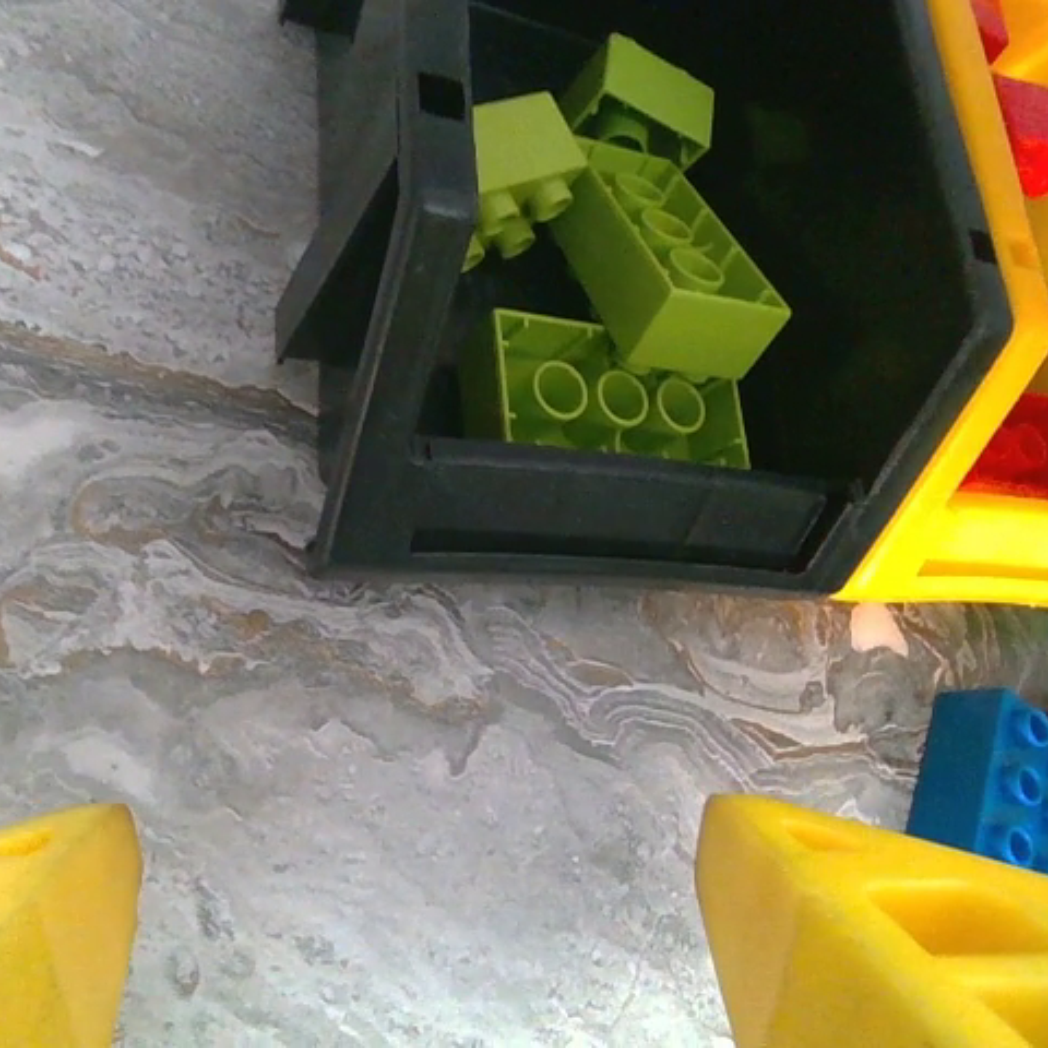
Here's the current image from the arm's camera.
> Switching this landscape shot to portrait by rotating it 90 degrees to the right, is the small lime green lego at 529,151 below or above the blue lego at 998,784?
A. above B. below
A. above
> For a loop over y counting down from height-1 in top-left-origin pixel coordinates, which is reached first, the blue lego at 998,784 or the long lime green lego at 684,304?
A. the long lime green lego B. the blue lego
B. the blue lego
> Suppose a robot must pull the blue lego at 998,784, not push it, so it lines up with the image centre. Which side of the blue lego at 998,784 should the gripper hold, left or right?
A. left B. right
A. left
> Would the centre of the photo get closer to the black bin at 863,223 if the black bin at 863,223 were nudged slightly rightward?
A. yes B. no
B. no
